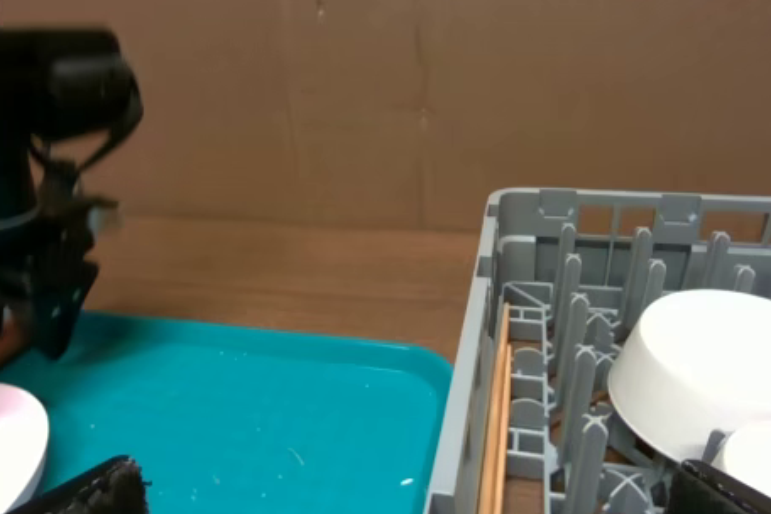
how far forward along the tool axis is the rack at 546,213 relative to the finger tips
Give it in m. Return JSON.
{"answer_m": 0.361}

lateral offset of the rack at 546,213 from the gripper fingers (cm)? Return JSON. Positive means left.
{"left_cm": -11.4}

